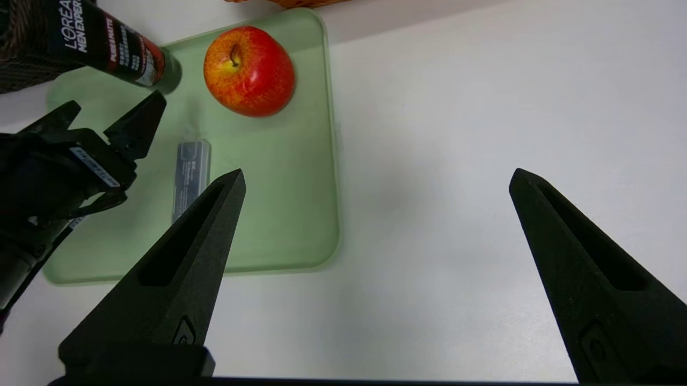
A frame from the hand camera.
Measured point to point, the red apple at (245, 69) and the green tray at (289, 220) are one hundred forty-five millimetres apart.
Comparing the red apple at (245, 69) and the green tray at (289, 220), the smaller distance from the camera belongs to the red apple.
